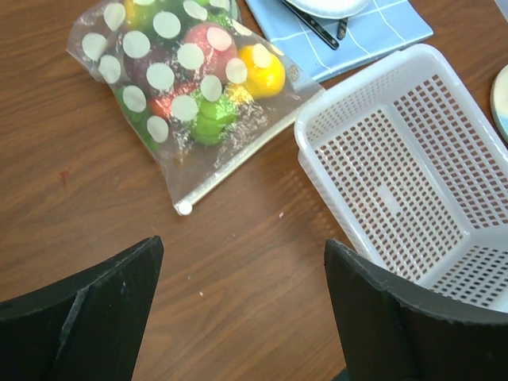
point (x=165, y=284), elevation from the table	0.0 inches.
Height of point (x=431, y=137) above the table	1.7 inches.
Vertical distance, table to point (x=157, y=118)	3.1 inches.
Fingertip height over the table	10.8 inches.
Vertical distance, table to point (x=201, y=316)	0.0 inches.
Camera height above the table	16.6 inches.
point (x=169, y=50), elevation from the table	3.9 inches.
